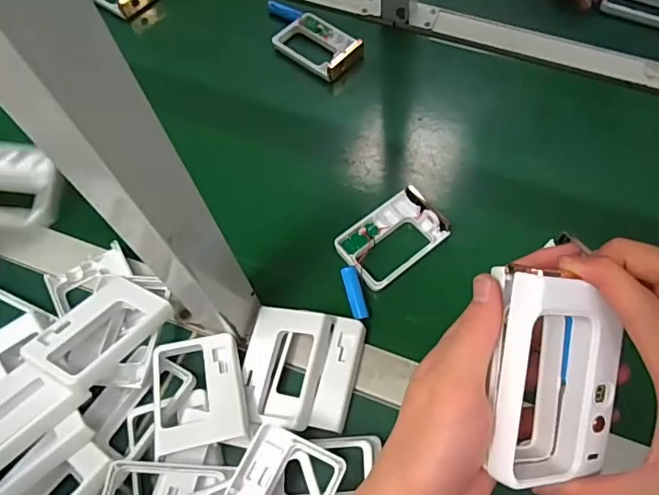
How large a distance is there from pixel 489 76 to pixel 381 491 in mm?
521

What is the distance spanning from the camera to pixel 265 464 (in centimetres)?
37.0

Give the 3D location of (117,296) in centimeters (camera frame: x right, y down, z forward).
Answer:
(-17.4, 4.1, 45.6)

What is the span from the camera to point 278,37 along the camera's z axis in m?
0.644

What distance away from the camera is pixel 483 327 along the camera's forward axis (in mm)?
220

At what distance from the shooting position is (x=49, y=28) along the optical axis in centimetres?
19.0

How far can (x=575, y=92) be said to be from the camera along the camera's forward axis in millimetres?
570

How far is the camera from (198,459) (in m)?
0.399

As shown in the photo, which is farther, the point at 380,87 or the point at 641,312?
the point at 380,87

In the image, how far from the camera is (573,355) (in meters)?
0.236

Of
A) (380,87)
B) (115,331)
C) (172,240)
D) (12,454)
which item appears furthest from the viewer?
(380,87)

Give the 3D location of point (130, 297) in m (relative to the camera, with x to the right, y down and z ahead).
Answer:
(-0.164, 0.042, 0.455)

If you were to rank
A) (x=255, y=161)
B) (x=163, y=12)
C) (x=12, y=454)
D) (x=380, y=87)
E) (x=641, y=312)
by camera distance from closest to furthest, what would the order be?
(x=641, y=312), (x=12, y=454), (x=255, y=161), (x=380, y=87), (x=163, y=12)

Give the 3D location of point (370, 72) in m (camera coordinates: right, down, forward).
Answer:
(0.054, -0.220, 0.643)

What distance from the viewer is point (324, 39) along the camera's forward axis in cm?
64.0

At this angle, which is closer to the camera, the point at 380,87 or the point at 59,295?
the point at 59,295

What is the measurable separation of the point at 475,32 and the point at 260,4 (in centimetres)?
28.4

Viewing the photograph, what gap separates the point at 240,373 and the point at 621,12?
629mm

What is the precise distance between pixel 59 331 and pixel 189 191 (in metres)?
0.214

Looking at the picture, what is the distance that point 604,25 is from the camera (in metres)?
0.629

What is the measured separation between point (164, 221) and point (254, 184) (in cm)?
23.3

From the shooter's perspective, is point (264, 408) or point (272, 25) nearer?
point (264, 408)

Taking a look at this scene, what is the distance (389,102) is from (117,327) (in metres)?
0.396
